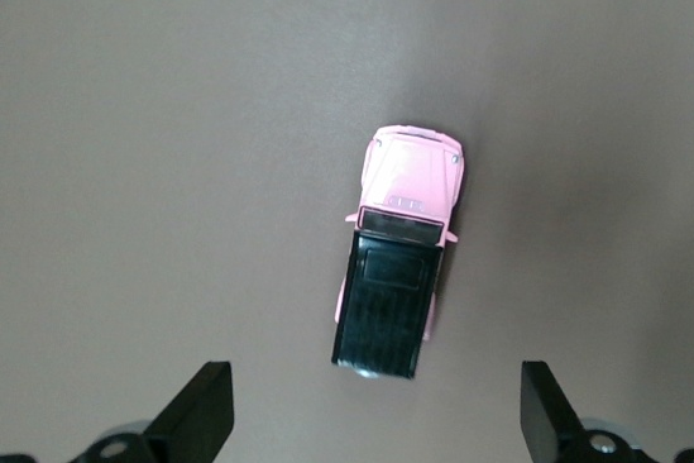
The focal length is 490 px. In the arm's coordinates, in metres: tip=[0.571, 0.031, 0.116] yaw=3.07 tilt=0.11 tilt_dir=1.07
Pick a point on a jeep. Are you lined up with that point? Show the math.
Jeep: pixel (395, 265)
Where the gripper would land: (394, 285)
Gap right in the image ≈ 0.000 m
Gap up in the image ≈ 0.010 m
Image right, in the arm's axes = (cos(yaw), sin(yaw)) = (cos(3.07), sin(3.07)) = (-0.997, 0.072)
Image up, in the arm's axes = (-sin(yaw), cos(yaw)) = (-0.072, -0.997)
Move = gap right * image right + gap up * image up = 0.000 * (-0.997, 0.072) + 0.010 * (-0.072, -0.997) = (-0.001, -0.010) m
Target = tip + move = (0.571, 0.031) + (-0.001, -0.010) = (0.570, 0.021) m
Distance to move = sqrt((-0.001)^2 + (-0.010)^2) = 0.010 m
Lined up (within 0.02 m)? 0.010 < 0.02, so yes
